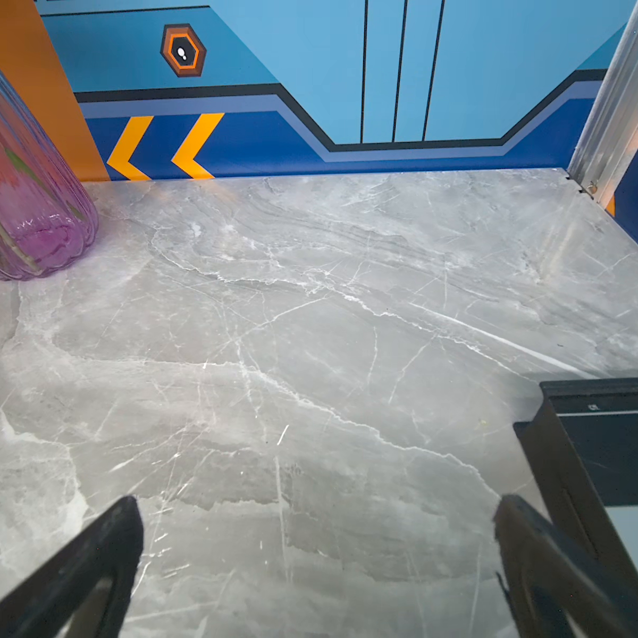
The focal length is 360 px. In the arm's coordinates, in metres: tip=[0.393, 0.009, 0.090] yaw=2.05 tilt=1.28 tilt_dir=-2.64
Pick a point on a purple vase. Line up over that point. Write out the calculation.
Purple vase: at (6, 200)
Where the gripper would land: (322, 585)
Offset right in the picture ≈ -0.225 m
Offset up in the picture ≈ 0.206 m
Picture right, in the arm's axes = (cos(yaw), sin(yaw)) = (cos(2.05), sin(2.05)) = (-0.461, 0.887)
Picture up, in the arm's axes = (-sin(yaw), cos(yaw)) = (-0.887, -0.461)
Move = offset right · picture right + offset up · picture up = -0.225 · (-0.461, 0.887) + 0.206 · (-0.887, -0.461) = (-0.079, -0.295) m
Target = tip + move = (0.393, 0.009) + (-0.079, -0.295) = (0.314, -0.286) m
Distance to move = √((-0.079)² + (-0.295)²) = 0.305 m
Lined up already (within 0.02 m)? 0.305 ≥ 0.02, so no
